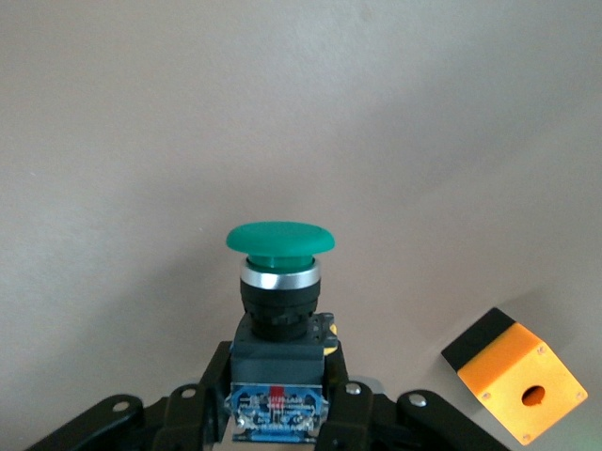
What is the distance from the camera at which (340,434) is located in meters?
0.089

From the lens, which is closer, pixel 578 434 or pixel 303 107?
pixel 303 107

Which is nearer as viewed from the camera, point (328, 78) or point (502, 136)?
point (328, 78)

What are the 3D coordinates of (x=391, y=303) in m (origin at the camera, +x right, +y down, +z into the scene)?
(0.082, 0.071, 0.338)

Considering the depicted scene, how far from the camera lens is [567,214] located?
0.336m

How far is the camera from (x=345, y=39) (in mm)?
276

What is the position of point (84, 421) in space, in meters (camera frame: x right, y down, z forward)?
(-0.061, 0.055, 0.101)

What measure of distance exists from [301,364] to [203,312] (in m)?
0.215

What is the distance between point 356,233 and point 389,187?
1.90 inches

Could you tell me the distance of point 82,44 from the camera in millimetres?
258

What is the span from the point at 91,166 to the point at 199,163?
8.2cm

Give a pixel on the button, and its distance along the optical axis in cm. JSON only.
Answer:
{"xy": [279, 282], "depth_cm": 12.1}

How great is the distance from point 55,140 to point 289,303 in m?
0.252

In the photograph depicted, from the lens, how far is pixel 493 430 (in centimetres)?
39.3

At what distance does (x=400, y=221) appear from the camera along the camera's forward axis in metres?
0.319

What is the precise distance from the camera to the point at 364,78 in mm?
285

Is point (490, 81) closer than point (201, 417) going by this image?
No

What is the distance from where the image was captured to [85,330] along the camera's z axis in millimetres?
311
